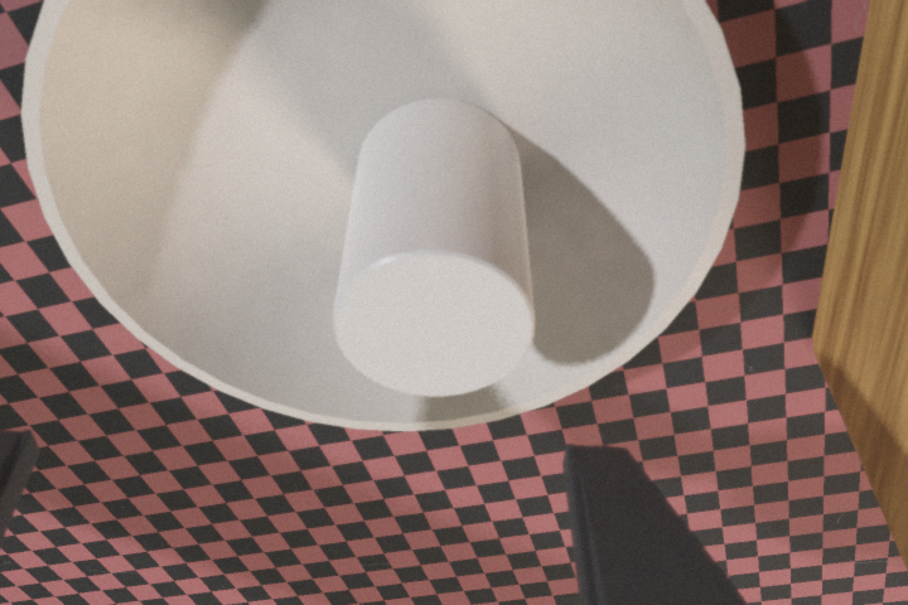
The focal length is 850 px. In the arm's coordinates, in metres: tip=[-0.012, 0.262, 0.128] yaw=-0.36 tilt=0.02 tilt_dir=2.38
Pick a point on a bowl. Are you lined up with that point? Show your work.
Bowl: at (269, 135)
Going straight down, the gripper lands at: (350, 157)
Error right in the image ≈ -0.017 m
Error up in the image ≈ 0.004 m
Image right, in the arm's axes = (cos(yaw), sin(yaw)) = (cos(-0.36), sin(-0.36)) = (0.936, -0.352)
Image up, in the arm's axes = (-sin(yaw), cos(yaw)) = (0.352, 0.936)
Move = error right × image right + error up × image up = -0.017 × (0.936, -0.352) + 0.004 × (0.352, 0.936) = (-0.015, 0.010) m
Target = tip + move = (-0.012, 0.262) + (-0.015, 0.010) = (-0.027, 0.272) m
Distance to move = √((-0.015)² + 0.010²) = 0.018 m
Lined up (within 0.02 m)? 0.018 < 0.02, so yes
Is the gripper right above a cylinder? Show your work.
Cylinder: at (436, 253)
Going straight down, the gripper lands at: (350, 157)
Error right in the image ≈ 0.019 m
Error up in the image ≈ 0.015 m (measured in the arm's xy plane; from this camera angle, the point appears below the landing spot)
Image right, in the arm's axes = (cos(yaw), sin(yaw)) = (cos(-0.36), sin(-0.36)) = (0.936, -0.352)
Image up, in the arm's axes = (-sin(yaw), cos(yaw)) = (0.352, 0.936)
Move = error right × image right + error up × image up = 0.019 × (0.936, -0.352) + 0.015 × (0.352, 0.936) = (0.023, 0.007) m
Target = tip + move = (-0.012, 0.262) + (0.023, 0.007) = (0.011, 0.269) m
Distance to move = √(0.023² + 0.007²) = 0.024 m
Lined up (within 0.02 m)? 0.024 ≥ 0.02, so no
